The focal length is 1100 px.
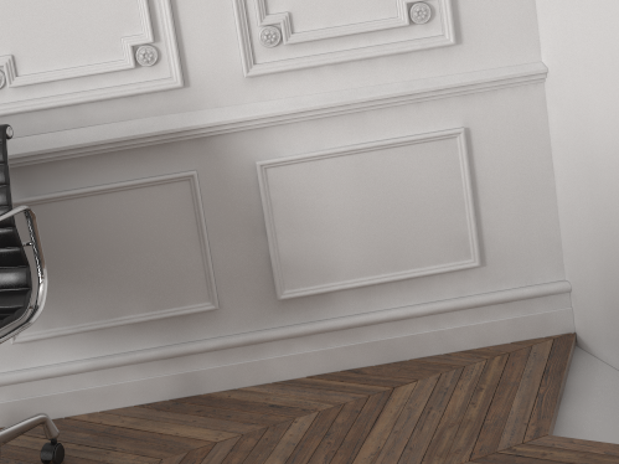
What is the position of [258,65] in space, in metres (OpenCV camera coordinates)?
(-0.14, -0.45, 2.97)

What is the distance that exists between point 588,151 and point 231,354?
1.15m

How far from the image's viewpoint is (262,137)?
120 inches

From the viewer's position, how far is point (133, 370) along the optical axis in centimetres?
319

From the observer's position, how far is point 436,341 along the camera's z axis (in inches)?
128

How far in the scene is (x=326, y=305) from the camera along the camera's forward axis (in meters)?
3.20

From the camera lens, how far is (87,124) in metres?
2.98

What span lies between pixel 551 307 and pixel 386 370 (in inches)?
20.2

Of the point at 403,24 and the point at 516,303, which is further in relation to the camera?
the point at 516,303

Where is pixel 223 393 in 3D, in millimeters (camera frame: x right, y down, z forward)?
(-245, 454, 3207)

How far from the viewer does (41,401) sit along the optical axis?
10.4ft

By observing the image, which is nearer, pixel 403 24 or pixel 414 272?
pixel 403 24

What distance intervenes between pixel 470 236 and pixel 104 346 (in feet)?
3.57

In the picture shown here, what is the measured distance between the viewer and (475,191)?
10.3ft

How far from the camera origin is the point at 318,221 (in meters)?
3.11

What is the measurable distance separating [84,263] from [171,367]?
391 millimetres

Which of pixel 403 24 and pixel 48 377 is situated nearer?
pixel 403 24

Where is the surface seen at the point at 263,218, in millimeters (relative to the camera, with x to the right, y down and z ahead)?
(-129, -38, 3108)

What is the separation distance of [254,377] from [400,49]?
103 centimetres

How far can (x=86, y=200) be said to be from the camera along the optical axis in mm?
3036

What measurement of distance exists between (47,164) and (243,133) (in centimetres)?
55
